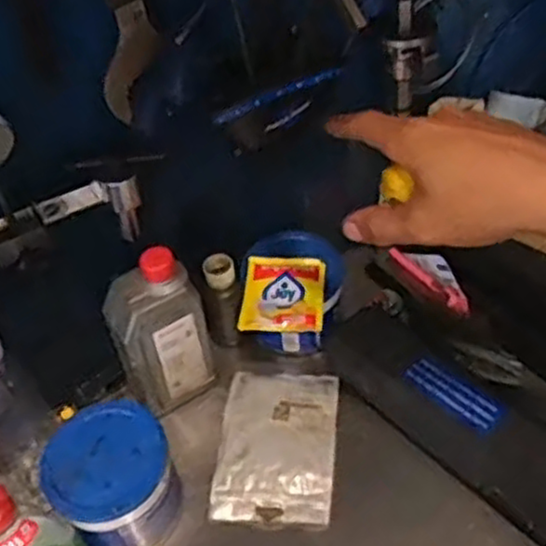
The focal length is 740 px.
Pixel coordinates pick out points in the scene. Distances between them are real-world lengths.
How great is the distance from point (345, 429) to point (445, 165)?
38.0 centimetres

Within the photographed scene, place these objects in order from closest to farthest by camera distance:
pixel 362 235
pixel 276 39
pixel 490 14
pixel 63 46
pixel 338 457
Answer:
pixel 362 235 → pixel 63 46 → pixel 276 39 → pixel 338 457 → pixel 490 14

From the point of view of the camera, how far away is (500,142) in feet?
1.32

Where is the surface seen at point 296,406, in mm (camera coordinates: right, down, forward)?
(24, 132, 738)

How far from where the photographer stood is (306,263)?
29.40 inches

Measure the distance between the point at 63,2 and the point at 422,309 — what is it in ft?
1.50

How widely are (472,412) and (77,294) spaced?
1.324ft

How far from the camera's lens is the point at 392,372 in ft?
2.22

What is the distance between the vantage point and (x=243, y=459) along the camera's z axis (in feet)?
2.29

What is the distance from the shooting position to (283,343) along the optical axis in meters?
0.77

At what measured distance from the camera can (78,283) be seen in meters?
0.76

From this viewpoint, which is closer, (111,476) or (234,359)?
(111,476)

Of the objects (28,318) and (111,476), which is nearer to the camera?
(111,476)

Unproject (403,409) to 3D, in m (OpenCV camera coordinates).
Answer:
(0.119, 0.124, 0.678)

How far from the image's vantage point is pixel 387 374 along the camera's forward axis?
0.68m

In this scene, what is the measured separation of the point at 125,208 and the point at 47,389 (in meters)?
0.23

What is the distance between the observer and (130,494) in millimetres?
611

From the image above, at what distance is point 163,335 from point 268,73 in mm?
256

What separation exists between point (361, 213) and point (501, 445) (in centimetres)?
26.4

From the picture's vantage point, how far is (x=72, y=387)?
2.518ft

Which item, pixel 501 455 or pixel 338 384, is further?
pixel 338 384

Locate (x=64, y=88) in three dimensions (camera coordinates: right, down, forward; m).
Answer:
(-0.163, -0.145, 0.574)

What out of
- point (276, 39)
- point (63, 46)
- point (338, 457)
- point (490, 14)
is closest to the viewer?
point (63, 46)
